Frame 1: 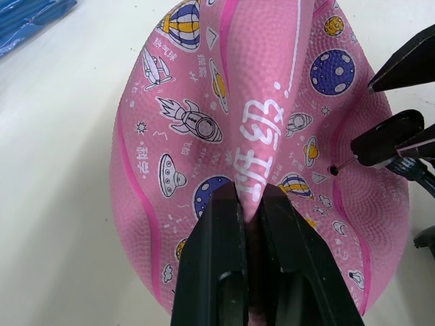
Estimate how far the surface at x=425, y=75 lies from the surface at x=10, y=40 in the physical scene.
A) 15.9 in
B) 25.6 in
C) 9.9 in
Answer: A
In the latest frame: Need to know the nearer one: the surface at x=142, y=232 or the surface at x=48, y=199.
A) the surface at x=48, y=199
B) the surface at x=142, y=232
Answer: B
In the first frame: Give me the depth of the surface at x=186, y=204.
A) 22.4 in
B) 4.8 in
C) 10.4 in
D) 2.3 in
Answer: B
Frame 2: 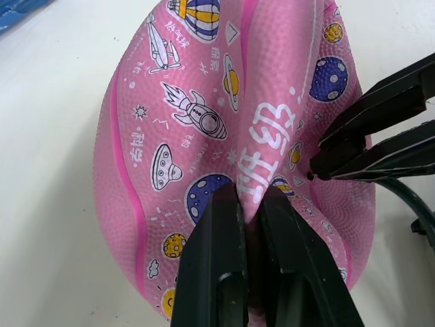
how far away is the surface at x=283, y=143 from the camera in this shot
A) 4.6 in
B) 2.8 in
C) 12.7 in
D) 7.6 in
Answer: B
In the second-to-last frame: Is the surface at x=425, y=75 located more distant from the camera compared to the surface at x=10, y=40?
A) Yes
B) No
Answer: B
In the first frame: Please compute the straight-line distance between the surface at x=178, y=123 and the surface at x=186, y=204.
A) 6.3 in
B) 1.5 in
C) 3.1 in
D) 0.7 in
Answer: B
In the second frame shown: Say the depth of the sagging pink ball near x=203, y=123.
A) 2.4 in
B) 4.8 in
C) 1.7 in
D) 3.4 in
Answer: B
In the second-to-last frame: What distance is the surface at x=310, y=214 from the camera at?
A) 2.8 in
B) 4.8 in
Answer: B
